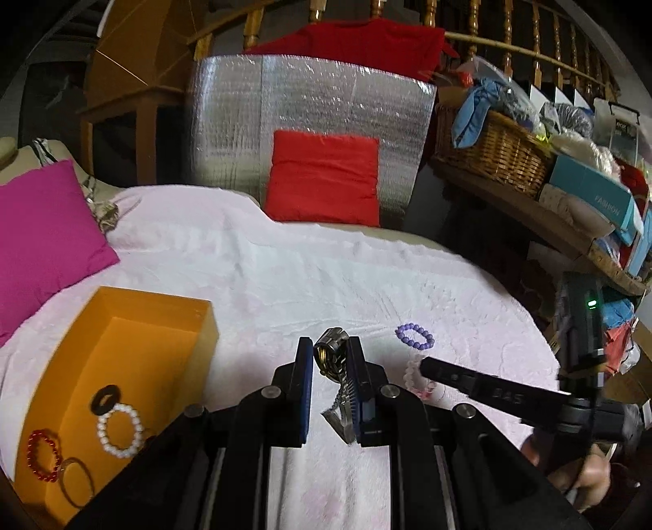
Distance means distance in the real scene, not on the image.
Straight-line distance, the spot at column 386, row 357 to the spot at column 178, row 340: twenty-eight centimetres.
For the spot at column 180, row 273 versus the spot at column 392, row 74, the deeper object is the spot at column 392, row 74.
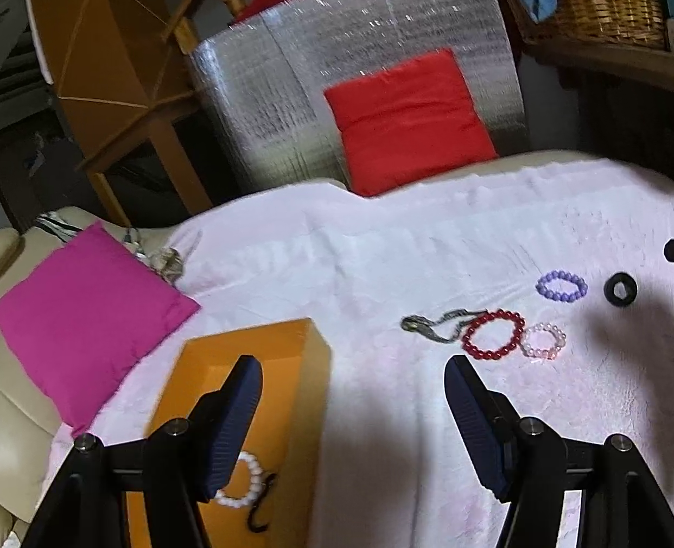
Straight-line distance, the spot at column 370, row 532 to the spot at column 101, row 300: sixty-two centimetres.
For the spot at column 366, row 274 versus the spot at column 367, row 218, the deeper object is the spot at column 367, row 218.
